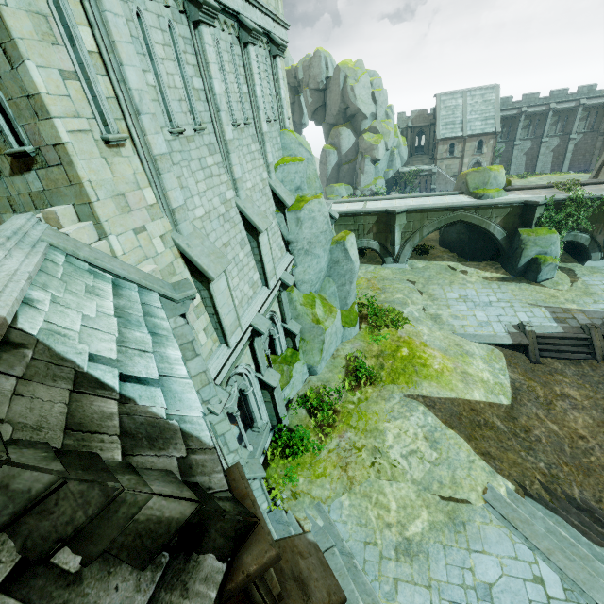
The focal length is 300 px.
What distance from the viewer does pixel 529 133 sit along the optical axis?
47906 mm

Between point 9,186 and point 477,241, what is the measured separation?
89.0 feet

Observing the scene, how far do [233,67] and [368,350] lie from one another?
13124mm

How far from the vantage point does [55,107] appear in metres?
4.70

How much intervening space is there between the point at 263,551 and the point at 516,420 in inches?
606

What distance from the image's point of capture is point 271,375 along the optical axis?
1140 centimetres

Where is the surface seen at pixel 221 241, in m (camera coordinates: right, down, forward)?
(-2.39, -1.81, 8.96)

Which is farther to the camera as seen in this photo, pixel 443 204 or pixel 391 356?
pixel 443 204

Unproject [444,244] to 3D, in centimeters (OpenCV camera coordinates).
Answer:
(1305, -525, 2775)

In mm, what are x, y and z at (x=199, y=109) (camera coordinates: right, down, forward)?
(-2776, -5232, 8188)

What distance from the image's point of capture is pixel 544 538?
916 centimetres

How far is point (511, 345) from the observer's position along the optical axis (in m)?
16.6

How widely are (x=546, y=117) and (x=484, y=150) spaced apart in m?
10.5

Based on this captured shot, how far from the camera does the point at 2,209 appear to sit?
19.3 ft

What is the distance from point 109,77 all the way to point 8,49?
1527 millimetres

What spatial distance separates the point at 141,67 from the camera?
626 centimetres

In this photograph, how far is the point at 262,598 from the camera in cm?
241

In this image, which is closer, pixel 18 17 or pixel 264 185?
pixel 18 17

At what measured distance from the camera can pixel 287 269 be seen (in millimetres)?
13281

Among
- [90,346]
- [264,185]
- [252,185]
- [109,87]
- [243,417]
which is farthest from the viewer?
[243,417]

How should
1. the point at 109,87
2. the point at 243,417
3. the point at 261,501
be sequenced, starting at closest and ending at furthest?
the point at 109,87
the point at 261,501
the point at 243,417

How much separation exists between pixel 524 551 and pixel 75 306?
13052 millimetres

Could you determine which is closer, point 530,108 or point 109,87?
point 109,87
